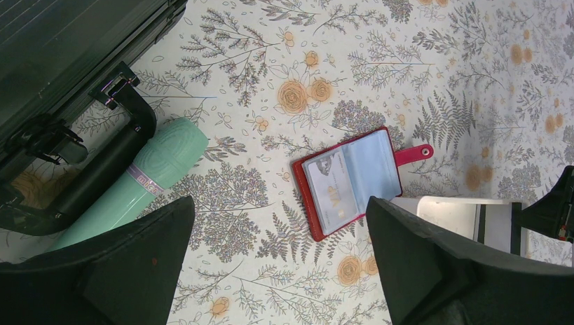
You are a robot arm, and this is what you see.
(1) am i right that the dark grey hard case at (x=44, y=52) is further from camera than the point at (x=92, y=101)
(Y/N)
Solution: N
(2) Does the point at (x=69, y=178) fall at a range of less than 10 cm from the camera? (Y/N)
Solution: N
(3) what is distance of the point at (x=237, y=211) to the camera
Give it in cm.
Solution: 33.0 cm
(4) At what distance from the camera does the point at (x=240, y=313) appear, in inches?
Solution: 13.1 in
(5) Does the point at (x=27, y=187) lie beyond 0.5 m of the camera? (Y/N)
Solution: N
